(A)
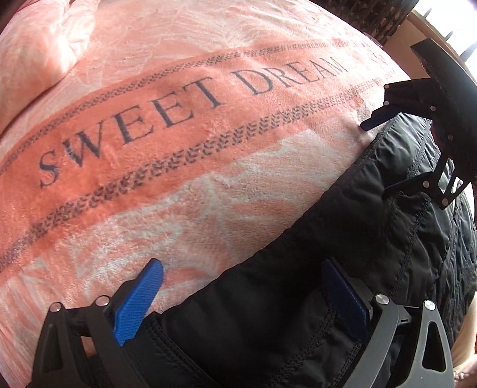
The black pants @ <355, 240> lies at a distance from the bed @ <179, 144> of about 14.9 cm.
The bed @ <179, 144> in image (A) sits 14.1 cm from the camera.
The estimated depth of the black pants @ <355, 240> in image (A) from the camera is 12.2 cm.
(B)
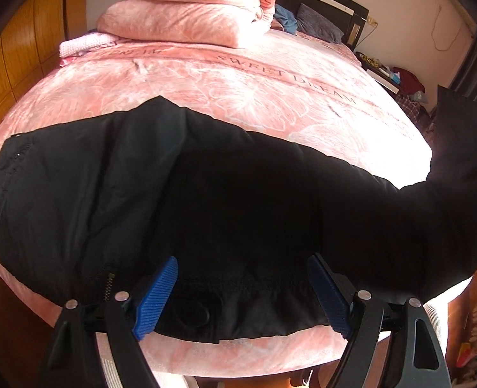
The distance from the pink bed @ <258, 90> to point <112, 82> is 32.3 cm.
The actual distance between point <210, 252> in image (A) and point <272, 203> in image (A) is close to 5.5 cm.
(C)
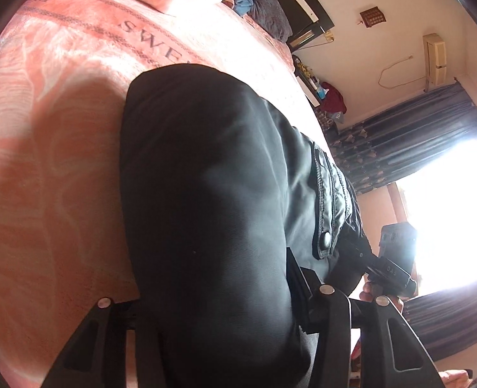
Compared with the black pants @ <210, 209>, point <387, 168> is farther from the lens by 178.2 cm.
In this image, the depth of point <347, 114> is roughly 219.7 cm.
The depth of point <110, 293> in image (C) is 8.3 cm.
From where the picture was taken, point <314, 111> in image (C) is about 186.6 cm away.
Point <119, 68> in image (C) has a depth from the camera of 13.0 cm.
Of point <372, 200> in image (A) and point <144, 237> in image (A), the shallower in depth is point <144, 237> in image (A).
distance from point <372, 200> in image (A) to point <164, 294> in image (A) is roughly 17.2 cm
